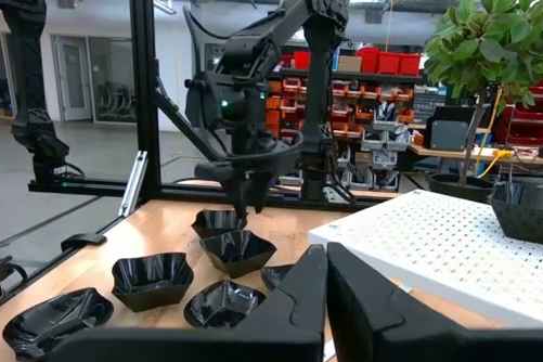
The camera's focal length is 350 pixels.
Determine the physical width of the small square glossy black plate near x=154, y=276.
9.5 centimeters
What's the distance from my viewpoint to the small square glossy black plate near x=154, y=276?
44.2 centimeters
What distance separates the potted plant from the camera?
50.3 centimeters
